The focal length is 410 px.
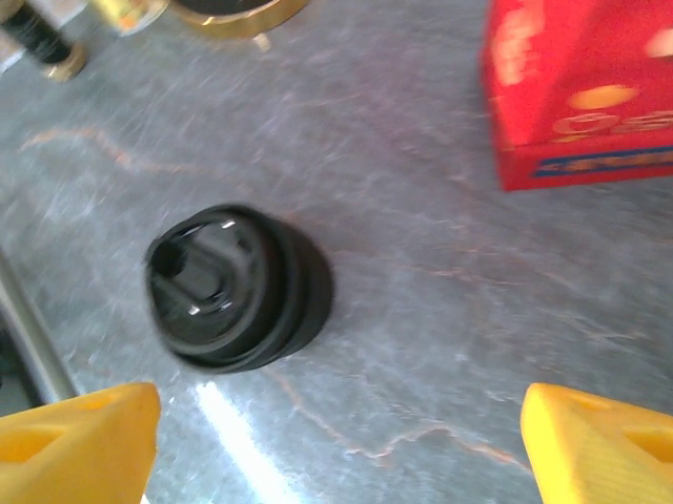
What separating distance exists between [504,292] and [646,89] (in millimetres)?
128

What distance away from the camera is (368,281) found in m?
0.271

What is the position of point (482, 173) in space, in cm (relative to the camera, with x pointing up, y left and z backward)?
(5.1, -9.7, -28.2)

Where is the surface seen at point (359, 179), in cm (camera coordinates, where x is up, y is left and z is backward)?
(5.0, -1.3, -29.7)

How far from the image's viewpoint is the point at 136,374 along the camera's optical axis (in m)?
0.279

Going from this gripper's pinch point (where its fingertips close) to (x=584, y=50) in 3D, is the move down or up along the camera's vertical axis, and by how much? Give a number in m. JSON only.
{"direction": "up", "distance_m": 0.110}

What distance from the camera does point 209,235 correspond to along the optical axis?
0.207 m

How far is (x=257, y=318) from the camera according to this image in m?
0.188

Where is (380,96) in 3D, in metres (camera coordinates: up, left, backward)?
(0.117, -0.030, -0.316)

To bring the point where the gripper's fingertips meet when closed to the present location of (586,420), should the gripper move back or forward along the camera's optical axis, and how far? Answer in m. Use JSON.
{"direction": "back", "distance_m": 0.021}

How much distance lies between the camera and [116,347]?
28.8 cm

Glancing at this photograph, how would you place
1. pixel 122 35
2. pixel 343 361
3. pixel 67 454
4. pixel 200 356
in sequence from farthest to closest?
pixel 122 35, pixel 343 361, pixel 200 356, pixel 67 454

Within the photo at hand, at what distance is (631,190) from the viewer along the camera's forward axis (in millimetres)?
260

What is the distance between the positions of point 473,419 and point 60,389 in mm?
276

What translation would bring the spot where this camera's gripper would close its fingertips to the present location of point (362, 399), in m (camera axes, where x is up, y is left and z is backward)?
(-0.056, -0.013, -0.155)

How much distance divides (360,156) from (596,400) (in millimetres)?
245

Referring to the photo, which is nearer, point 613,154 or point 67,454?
point 67,454

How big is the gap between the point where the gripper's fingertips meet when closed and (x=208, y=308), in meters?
0.119

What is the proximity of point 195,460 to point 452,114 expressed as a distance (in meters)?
0.291

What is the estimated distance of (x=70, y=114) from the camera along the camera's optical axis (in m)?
0.368

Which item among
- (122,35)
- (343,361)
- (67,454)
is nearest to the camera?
(67,454)

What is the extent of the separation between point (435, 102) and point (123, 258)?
263 mm

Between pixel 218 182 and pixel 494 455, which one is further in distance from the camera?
pixel 218 182

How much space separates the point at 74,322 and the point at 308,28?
30.0 centimetres

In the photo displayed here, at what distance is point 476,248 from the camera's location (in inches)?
10.48

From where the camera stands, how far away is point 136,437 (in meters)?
0.084

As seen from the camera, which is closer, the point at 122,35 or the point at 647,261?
the point at 647,261
